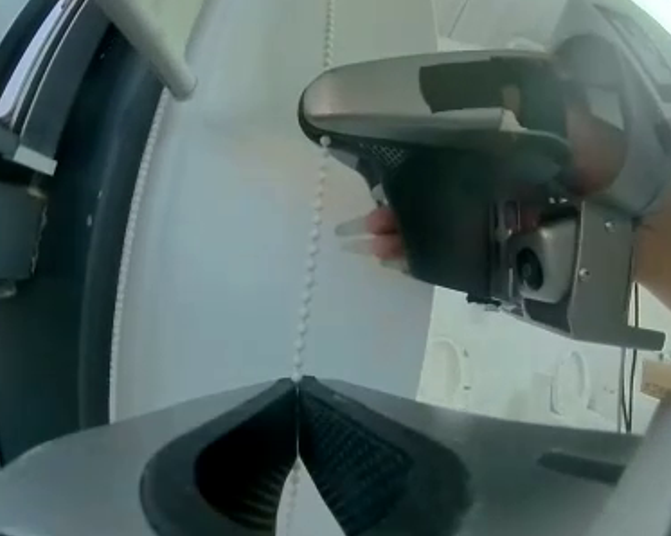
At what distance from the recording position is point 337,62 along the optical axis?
184 mm

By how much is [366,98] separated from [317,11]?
196 mm

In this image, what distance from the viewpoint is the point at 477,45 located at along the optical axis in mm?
1579

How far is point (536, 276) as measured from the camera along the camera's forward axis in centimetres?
9.9

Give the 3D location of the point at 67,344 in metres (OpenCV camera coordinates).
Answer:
(-0.186, 0.059, 0.134)

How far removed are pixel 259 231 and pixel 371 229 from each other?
0.078m

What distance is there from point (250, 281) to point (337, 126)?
121mm

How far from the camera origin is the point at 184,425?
2.62 inches

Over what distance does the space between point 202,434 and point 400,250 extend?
12.2cm

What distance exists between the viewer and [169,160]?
0.570 feet

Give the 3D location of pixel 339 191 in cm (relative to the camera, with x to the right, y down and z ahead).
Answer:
(0.3, -5.3, 18.5)

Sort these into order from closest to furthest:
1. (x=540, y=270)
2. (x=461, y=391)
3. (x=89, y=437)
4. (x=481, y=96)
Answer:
(x=89, y=437)
(x=481, y=96)
(x=540, y=270)
(x=461, y=391)

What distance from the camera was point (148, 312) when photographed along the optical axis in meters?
0.170

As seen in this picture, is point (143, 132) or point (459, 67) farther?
point (143, 132)

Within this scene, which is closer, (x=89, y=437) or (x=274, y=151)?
(x=89, y=437)

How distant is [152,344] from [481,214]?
0.736 ft

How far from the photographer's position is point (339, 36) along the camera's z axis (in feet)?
0.607

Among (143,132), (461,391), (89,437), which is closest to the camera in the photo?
(89,437)

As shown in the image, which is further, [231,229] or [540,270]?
[231,229]

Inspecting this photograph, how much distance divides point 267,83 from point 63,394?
0.291m

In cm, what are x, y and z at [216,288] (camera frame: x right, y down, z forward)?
(-8.2, 1.5, 17.6)

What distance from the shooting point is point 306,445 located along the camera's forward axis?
0.101 meters

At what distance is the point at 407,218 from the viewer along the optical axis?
124 mm
